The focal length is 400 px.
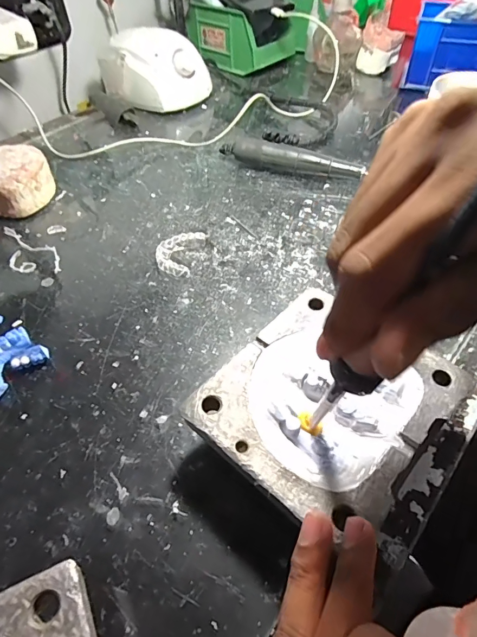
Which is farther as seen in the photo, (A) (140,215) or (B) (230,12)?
(B) (230,12)

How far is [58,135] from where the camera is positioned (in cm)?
54.6

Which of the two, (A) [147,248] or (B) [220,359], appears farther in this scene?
(A) [147,248]

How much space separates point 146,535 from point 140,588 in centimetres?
2.4

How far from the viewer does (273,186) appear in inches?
17.44

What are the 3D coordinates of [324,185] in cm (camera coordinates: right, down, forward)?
(9.4, -14.5, 44.1)

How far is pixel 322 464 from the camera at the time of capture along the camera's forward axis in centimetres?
20.1

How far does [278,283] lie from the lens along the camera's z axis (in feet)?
1.129

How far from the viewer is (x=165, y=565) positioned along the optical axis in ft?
0.694

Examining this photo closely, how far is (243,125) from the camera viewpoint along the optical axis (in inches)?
21.53

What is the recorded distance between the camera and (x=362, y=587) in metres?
0.159

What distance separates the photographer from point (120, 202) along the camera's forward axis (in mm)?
434

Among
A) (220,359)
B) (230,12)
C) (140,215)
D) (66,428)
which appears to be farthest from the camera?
(230,12)

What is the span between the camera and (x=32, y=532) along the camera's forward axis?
22.3 centimetres

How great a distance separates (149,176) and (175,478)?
0.350 metres

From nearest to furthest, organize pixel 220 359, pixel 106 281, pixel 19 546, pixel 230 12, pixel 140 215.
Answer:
1. pixel 19 546
2. pixel 220 359
3. pixel 106 281
4. pixel 140 215
5. pixel 230 12

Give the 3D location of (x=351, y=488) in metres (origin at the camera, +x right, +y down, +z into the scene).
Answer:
(0.055, 0.082, 0.195)

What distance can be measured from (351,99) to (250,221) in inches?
17.04

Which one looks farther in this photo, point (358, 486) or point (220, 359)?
point (220, 359)

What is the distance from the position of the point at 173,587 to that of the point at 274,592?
2.02 inches

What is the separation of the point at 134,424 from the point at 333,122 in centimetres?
44.2

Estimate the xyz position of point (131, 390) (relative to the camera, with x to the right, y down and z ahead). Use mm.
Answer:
(-75, 50, 281)

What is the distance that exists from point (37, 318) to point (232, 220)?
200mm
